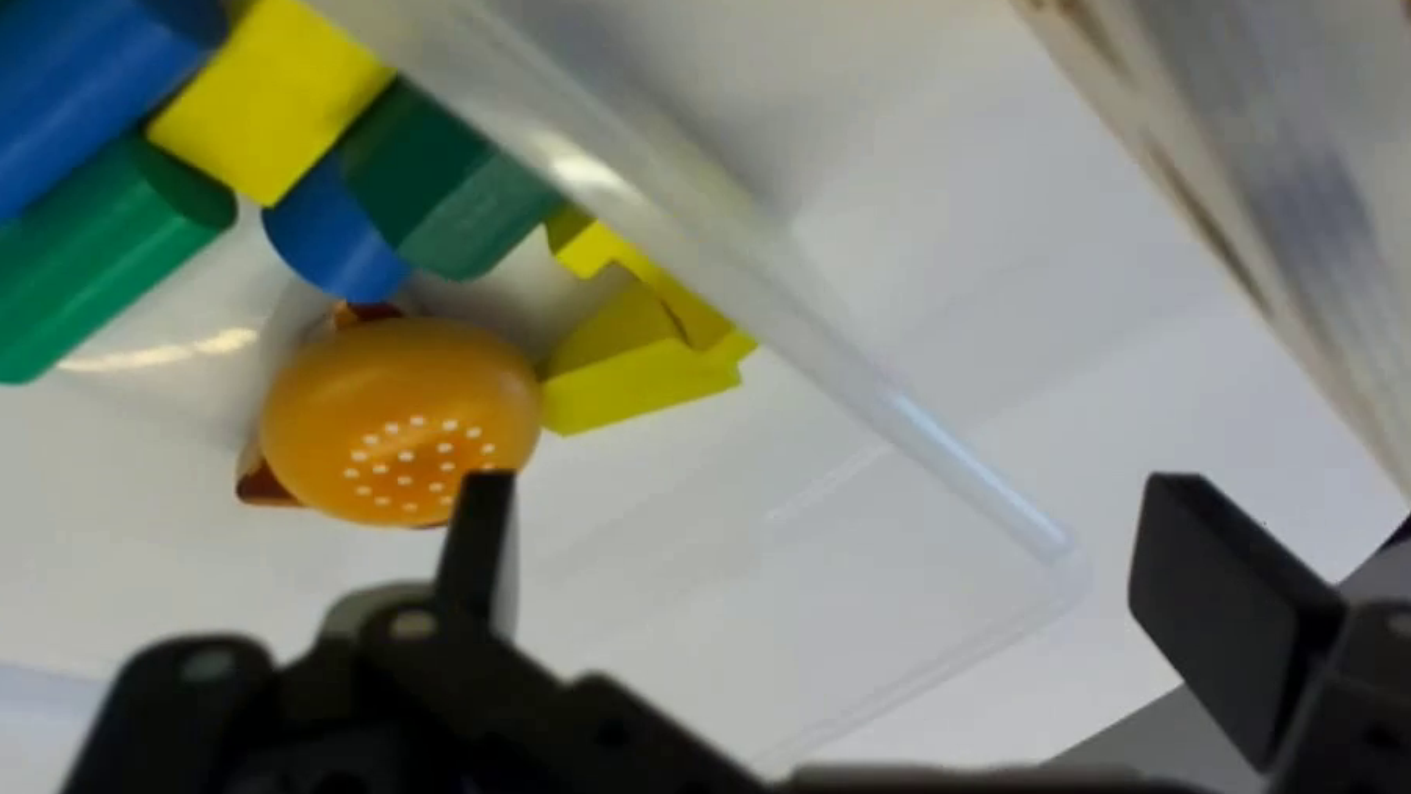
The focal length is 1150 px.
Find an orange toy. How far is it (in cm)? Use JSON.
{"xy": [403, 420], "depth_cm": 26.0}
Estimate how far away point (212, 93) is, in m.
0.216
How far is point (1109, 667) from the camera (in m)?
0.532
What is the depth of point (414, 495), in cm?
27.5
